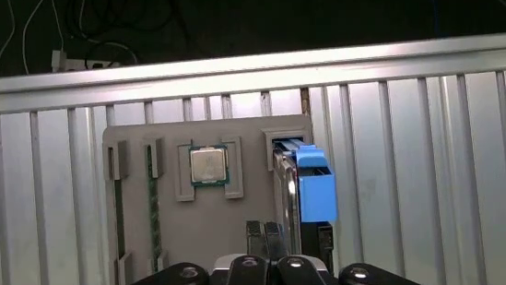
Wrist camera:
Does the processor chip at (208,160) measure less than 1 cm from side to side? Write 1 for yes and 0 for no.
0
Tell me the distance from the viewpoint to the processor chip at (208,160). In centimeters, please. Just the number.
34.8
